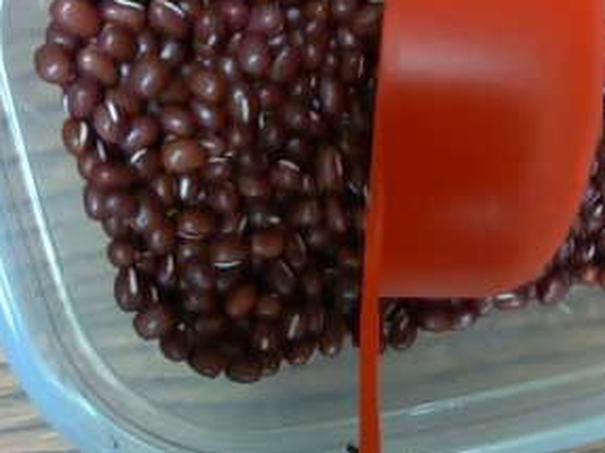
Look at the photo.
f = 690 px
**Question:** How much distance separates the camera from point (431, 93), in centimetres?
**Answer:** 9.6cm

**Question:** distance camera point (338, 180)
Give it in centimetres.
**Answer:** 13.7cm

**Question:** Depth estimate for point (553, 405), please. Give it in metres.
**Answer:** 0.189m

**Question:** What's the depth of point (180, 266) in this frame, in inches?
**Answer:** 5.4in

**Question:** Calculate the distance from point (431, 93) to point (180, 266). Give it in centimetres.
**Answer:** 6.4cm

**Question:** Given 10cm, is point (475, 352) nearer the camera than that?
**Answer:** no

